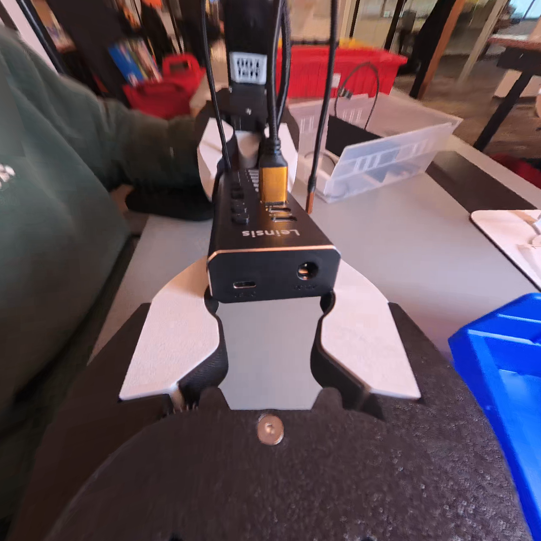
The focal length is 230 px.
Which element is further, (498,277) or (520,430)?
(498,277)

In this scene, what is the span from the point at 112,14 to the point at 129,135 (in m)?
1.14

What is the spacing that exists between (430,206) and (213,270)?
18.48 inches

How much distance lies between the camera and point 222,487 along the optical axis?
0.137 feet

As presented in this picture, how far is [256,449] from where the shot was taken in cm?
4.7

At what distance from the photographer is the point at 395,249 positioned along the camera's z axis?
339 mm

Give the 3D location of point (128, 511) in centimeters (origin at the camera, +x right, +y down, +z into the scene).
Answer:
(-2.4, 4.2, 3.9)

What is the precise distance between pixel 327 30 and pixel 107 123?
216.16 inches

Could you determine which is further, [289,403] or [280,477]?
[289,403]

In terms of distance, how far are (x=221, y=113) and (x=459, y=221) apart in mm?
411

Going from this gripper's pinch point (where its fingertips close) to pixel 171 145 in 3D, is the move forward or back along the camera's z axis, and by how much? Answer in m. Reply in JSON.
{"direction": "forward", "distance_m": 0.217}

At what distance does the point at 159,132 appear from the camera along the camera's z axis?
1.183 ft

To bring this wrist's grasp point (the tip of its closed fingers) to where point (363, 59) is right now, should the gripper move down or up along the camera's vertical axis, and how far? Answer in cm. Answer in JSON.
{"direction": "up", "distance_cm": 65.7}

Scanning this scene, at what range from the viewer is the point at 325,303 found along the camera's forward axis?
104 millimetres

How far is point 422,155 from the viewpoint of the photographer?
1.455 ft

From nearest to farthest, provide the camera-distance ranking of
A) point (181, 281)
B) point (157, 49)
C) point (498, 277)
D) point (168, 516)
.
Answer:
1. point (168, 516)
2. point (181, 281)
3. point (498, 277)
4. point (157, 49)

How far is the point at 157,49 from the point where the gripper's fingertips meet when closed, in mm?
4630

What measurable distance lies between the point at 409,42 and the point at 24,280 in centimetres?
445.4

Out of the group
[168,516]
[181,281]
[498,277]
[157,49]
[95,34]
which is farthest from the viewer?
[157,49]

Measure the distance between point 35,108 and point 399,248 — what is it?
1.653 ft

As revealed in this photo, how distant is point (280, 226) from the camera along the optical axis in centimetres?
10.0

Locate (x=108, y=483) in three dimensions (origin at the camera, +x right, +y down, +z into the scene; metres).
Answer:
(-0.030, 0.040, 0.042)

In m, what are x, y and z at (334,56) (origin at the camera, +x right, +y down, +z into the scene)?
(0.053, -0.178, 0.189)

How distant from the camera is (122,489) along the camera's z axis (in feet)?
0.14

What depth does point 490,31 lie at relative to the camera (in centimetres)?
382.6

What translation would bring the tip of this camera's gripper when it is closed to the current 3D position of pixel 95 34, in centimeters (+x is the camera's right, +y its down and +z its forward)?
(-65.9, -88.0, 71.0)

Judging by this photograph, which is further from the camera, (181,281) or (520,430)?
(520,430)
